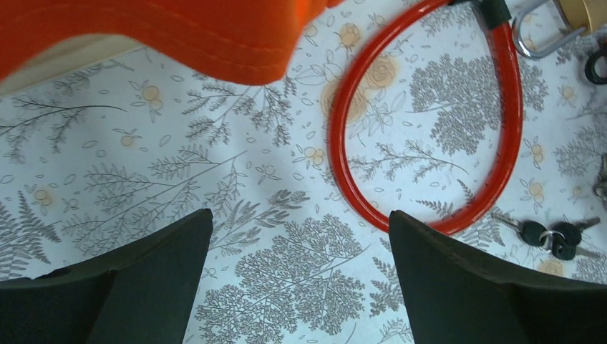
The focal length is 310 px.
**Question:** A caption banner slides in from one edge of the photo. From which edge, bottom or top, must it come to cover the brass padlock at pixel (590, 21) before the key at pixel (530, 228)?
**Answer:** Top

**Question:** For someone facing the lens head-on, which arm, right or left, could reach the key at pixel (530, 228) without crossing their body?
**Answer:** Left

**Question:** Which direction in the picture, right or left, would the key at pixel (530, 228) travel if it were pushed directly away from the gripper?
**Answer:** Right

